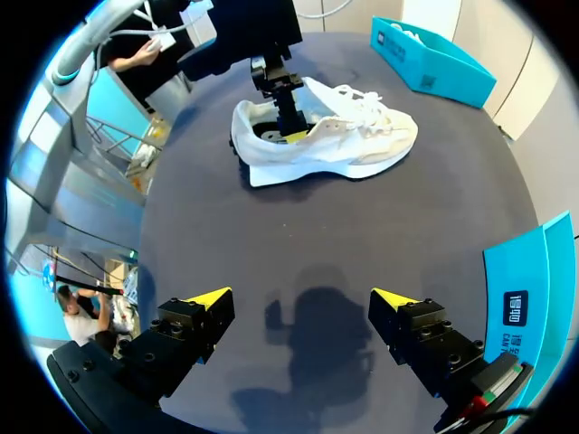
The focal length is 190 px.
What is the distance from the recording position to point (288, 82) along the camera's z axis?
0.153 metres

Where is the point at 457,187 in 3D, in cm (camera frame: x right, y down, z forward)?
(27.7, -6.3, 25.3)

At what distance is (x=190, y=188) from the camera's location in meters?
0.307

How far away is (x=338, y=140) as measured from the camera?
0.215 meters

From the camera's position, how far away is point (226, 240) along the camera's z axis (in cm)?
26.7

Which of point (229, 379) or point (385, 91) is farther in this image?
point (385, 91)

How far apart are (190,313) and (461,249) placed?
34.0cm

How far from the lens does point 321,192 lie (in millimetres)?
275

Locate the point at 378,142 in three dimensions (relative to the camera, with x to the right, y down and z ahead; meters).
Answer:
(0.105, -0.110, 0.230)

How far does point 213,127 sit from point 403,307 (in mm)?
449

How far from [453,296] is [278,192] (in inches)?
12.46

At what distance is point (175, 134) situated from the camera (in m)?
0.372

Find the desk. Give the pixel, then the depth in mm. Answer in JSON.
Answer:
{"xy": [227, 235], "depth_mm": 270}

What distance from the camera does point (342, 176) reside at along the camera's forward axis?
0.279 m

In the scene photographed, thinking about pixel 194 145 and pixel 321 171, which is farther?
pixel 194 145

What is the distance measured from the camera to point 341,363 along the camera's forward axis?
0.198 m

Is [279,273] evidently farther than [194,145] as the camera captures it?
No

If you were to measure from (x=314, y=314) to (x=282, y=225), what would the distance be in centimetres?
12.8
